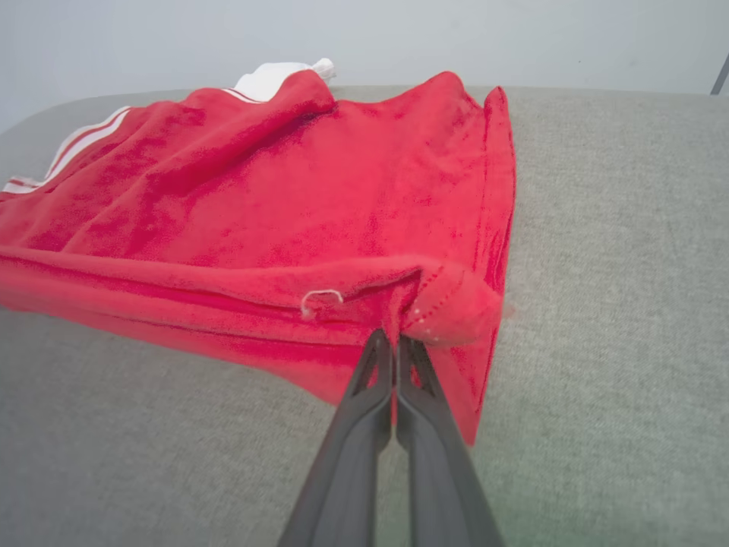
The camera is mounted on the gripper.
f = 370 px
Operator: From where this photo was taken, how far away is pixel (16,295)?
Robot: Somewhere near 0.216 meters.
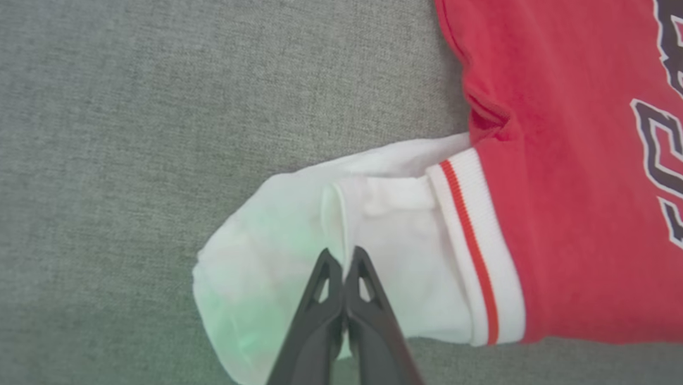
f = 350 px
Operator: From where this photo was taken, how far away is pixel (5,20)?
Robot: Somewhere near 0.122 meters.
